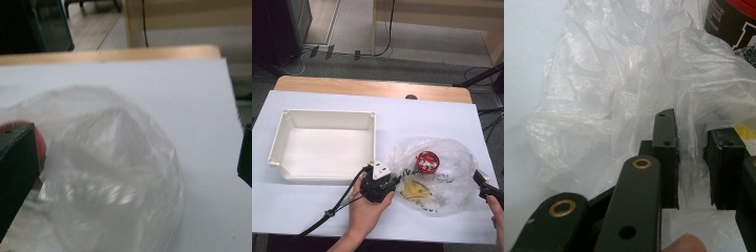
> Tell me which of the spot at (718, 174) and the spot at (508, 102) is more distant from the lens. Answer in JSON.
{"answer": "spot at (508, 102)"}
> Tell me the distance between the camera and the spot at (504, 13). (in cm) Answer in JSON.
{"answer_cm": 19}
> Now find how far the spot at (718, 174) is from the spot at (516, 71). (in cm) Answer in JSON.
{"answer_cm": 15}
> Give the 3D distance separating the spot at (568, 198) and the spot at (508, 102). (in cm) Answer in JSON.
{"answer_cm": 11}
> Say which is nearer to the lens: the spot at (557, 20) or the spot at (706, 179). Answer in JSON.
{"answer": "spot at (706, 179)"}
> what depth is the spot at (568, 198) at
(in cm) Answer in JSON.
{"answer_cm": 7}
